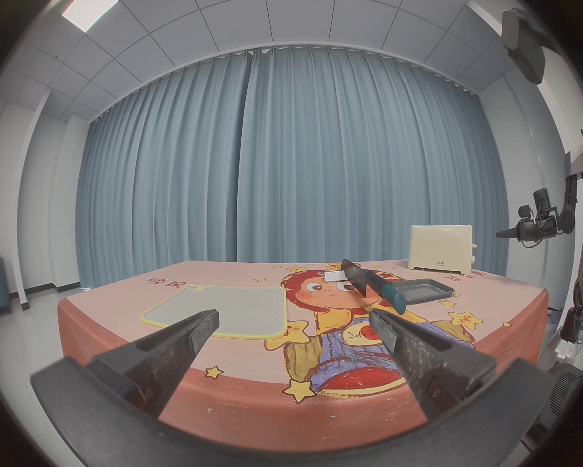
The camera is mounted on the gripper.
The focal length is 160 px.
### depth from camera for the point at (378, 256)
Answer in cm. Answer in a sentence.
The estimated depth of the point at (378, 256) from the camera is 114.7 centimeters.

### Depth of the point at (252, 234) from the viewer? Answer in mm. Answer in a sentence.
Along the camera's viewing axis, the point at (252, 234) is 1177 millimeters out.

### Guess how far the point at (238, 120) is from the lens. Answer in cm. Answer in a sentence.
Relative to the camera, the point at (238, 120) sits at a depth of 116.3 centimeters.

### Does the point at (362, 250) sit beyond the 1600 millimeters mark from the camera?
No.

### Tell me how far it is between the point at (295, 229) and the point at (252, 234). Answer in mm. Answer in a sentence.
The straight-line distance between the point at (295, 229) and the point at (252, 234) is 314 millimeters.

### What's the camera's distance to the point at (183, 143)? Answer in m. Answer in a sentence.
The point at (183, 143) is at a depth of 1.193 meters.

